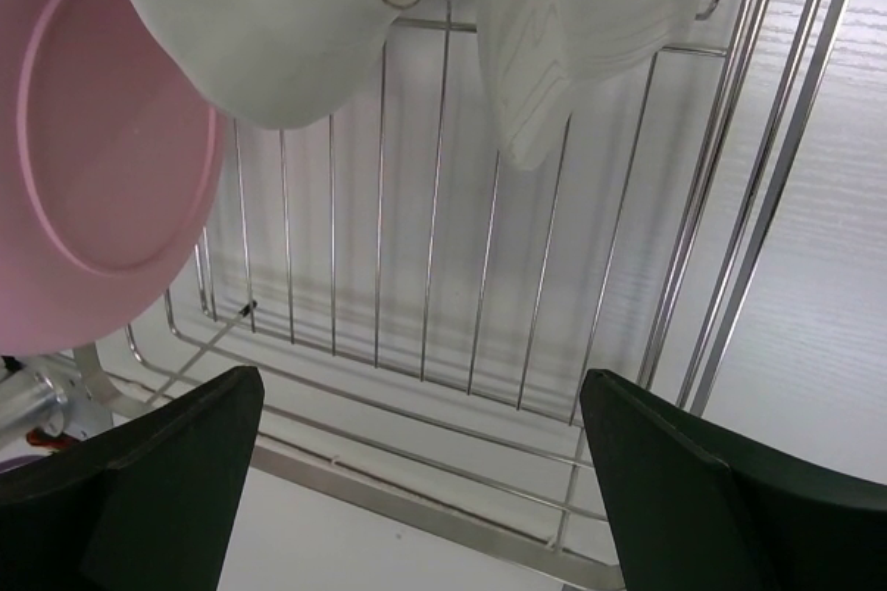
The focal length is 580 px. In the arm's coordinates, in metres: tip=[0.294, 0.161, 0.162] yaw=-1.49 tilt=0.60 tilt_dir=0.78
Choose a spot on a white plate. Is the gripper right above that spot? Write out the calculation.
White plate: pixel (574, 9)
Going straight down, the gripper lands at: (553, 215)
Error right in the image ≈ 0.026 m
Error up in the image ≈ 0.087 m
Image right, in the arm's axes = (cos(yaw), sin(yaw)) = (cos(-1.49), sin(-1.49)) = (0.081, -0.997)
Image up, in the arm's axes = (-sin(yaw), cos(yaw)) = (0.997, 0.081)
Move = error right × image right + error up × image up = 0.026 × (0.081, -0.997) + 0.087 × (0.997, 0.081) = (0.089, -0.019) m
Target = tip + move = (0.294, 0.161) + (0.089, -0.019) = (0.383, 0.142) m
Distance to move = √(0.089² + (-0.019)²) = 0.091 m
Lined up (within 0.02 m)? 0.091 ≥ 0.02, so no
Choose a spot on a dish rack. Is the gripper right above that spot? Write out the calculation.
Dish rack: pixel (421, 296)
Going straight down, the gripper lands at: (553, 215)
Error right in the image ≈ -0.074 m
Error up in the image ≈ -0.057 m
Image right, in the arm's axes = (cos(yaw), sin(yaw)) = (cos(-1.49), sin(-1.49)) = (0.081, -0.997)
Image up, in the arm's axes = (-sin(yaw), cos(yaw)) = (0.997, 0.081)
Move = error right × image right + error up × image up = -0.074 × (0.081, -0.997) + (-0.057) × (0.997, 0.081) = (-0.063, 0.069) m
Target = tip + move = (0.294, 0.161) + (-0.063, 0.069) = (0.231, 0.230) m
Distance to move = √((-0.063)² + 0.069²) = 0.093 m
Lined up (within 0.02 m)? 0.093 ≥ 0.02, so no
